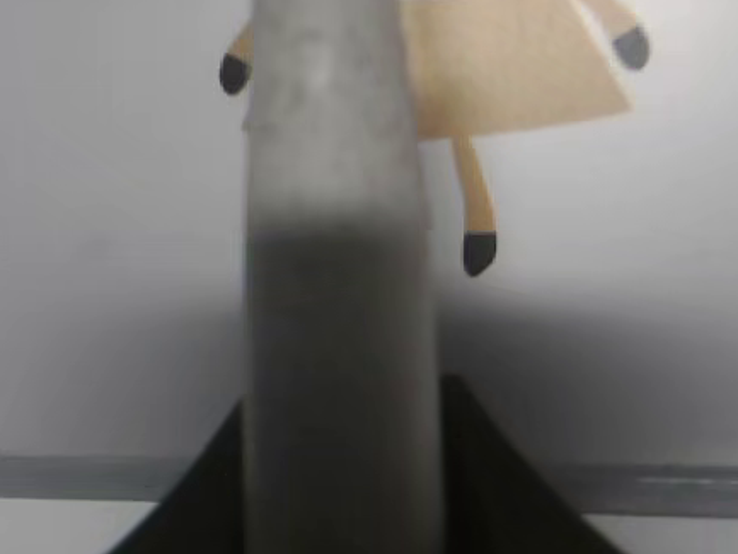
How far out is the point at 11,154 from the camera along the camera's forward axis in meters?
0.148

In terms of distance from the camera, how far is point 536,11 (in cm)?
12.7

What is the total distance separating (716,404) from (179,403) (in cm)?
8.7

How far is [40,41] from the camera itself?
14.5cm

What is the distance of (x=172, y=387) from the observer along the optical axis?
146 millimetres

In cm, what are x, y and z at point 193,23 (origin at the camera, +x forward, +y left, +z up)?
(13.9, 2.9, 4.2)

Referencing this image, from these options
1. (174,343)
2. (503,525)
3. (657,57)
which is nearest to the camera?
(503,525)

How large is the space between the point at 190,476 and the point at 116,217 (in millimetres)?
66

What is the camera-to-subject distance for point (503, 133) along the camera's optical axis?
0.426 ft

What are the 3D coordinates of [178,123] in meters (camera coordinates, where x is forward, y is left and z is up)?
(0.141, 0.032, 0.026)

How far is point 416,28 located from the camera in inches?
5.17

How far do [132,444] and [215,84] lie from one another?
6.4 centimetres

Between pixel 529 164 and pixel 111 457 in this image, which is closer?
pixel 529 164

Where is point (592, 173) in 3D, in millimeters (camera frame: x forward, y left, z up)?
(128, -34, 16)

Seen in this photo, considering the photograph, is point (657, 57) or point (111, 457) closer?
point (657, 57)

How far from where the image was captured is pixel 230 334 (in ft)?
0.467

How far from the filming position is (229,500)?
8.7 cm

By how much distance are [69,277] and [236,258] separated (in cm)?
3.1

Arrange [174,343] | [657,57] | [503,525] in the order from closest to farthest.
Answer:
[503,525], [657,57], [174,343]

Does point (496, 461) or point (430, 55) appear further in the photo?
point (430, 55)

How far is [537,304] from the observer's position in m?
0.131

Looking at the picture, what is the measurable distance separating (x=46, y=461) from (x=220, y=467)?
0.073 metres
